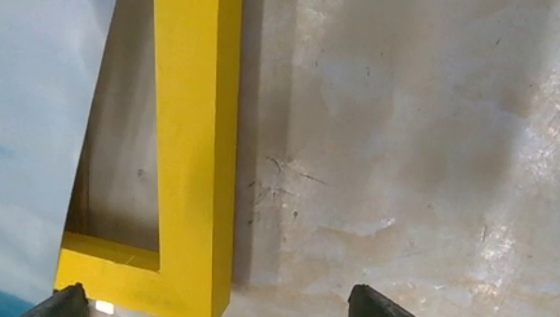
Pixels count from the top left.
Query: distance from point (1,298) to point (61,250)? In millimetres, please. Just the number.
Result: 49
Query: Which is farther away in this picture, point (420,247) or point (1,298)?
Result: point (1,298)
Query: Now find how far point (492,114) is from point (308,227). In millimetres, please. Just the number.
Result: 69
Query: Find the distance between point (308,227) and the camera. In millimetres, please. Just the number.
Result: 198
